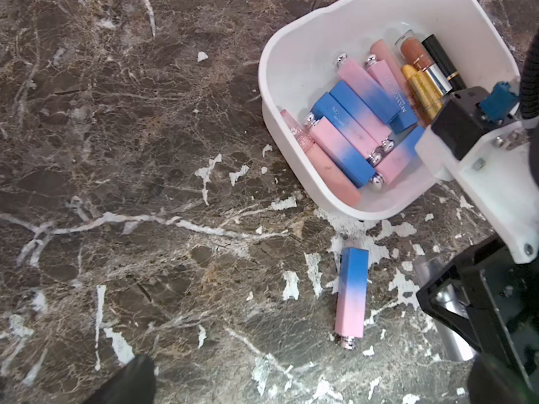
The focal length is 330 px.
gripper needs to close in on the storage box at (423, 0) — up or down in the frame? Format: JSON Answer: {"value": "up"}
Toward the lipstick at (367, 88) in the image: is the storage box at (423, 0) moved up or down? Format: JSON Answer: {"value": "down"}
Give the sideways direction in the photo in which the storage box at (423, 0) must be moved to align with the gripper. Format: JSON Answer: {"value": "left"}
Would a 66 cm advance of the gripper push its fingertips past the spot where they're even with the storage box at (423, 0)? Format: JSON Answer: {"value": true}
